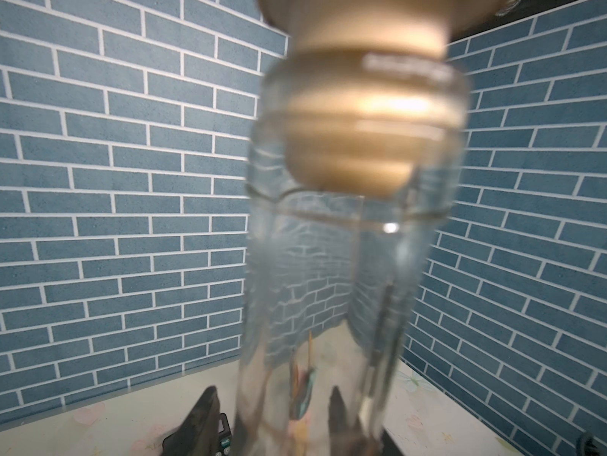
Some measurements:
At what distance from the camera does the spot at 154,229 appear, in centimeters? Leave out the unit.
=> 50.0
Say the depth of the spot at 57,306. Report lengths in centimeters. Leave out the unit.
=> 41.9
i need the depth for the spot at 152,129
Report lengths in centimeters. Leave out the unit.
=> 46.3
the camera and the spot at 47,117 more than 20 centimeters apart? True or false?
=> True.
